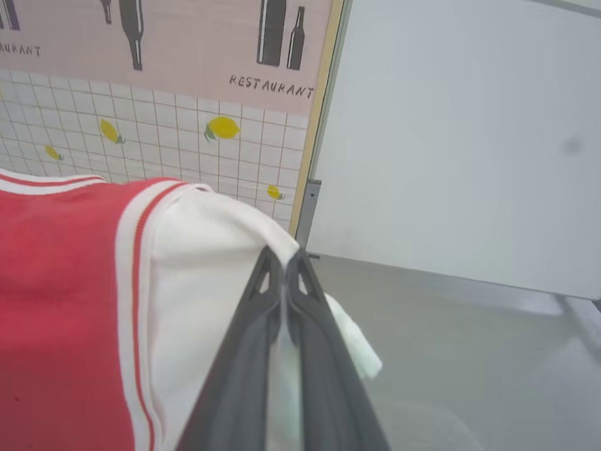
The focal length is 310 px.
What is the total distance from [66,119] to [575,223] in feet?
4.80

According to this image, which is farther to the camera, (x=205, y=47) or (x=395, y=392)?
(x=395, y=392)

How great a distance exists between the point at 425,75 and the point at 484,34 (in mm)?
140

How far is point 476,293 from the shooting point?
1245mm

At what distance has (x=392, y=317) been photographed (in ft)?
3.57

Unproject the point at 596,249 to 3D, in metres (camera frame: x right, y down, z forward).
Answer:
(0.953, 0.078, 1.045)

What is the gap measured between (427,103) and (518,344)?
872mm

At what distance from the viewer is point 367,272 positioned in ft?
3.89

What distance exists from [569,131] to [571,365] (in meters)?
0.76

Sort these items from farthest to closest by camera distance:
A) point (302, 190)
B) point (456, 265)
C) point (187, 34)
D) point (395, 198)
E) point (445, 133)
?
point (456, 265), point (395, 198), point (445, 133), point (302, 190), point (187, 34)

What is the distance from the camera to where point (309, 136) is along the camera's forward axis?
27.16 inches

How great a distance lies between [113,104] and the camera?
66.6 centimetres

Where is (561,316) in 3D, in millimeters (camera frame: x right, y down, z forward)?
(977, 342, 1215)

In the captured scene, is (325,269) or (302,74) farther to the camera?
(325,269)

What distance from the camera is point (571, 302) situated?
1.28 meters

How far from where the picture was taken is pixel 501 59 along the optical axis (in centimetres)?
73.6

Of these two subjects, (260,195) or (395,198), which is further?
(395,198)

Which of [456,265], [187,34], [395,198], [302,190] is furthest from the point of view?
[456,265]

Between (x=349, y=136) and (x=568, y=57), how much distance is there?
0.52m

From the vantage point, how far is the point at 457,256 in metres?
1.10

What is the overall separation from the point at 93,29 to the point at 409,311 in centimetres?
119.7

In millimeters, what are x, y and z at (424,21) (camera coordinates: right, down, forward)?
(277, -455, 699)

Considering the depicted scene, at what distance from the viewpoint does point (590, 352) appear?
3.619 feet
